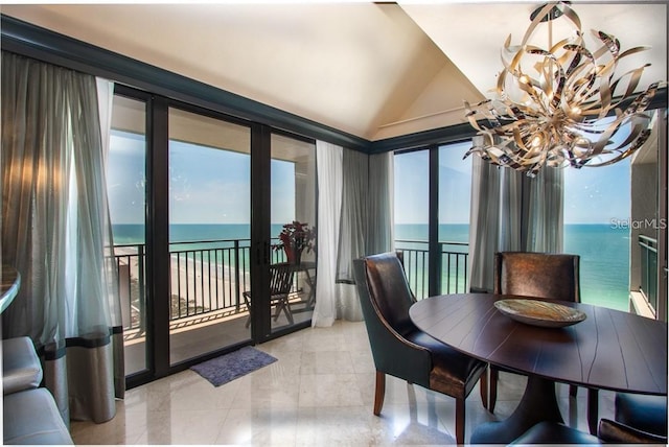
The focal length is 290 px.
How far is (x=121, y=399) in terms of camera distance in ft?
6.89

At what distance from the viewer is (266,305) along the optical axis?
10.3 feet

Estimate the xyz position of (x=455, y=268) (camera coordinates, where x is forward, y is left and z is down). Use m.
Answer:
(3.83, -1.59, 0.60)

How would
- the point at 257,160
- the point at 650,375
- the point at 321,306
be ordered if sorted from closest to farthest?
the point at 650,375
the point at 257,160
the point at 321,306

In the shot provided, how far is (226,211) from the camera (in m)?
2.95

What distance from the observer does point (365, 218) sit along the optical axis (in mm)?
4184

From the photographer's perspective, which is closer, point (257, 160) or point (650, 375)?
point (650, 375)

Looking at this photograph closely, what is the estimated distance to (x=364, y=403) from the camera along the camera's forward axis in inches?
81.9

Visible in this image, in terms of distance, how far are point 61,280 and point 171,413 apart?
1.12 metres

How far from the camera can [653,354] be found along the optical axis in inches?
46.7

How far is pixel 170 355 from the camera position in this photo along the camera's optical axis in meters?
2.56

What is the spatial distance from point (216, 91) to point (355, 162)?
205 centimetres

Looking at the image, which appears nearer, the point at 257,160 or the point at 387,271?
the point at 387,271

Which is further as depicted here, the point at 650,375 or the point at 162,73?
the point at 162,73

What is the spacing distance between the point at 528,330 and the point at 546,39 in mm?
1909

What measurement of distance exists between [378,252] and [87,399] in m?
3.26

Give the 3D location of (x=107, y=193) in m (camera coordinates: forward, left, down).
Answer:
(2.04, 1.60, -0.21)

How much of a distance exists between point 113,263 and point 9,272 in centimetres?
64

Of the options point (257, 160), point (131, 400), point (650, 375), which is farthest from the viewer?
point (257, 160)

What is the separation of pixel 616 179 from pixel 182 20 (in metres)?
3.81

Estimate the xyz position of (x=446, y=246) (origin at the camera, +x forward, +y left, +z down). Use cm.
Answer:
(368, -143, 30)

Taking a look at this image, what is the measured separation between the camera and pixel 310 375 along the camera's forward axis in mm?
2469

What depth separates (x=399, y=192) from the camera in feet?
13.5
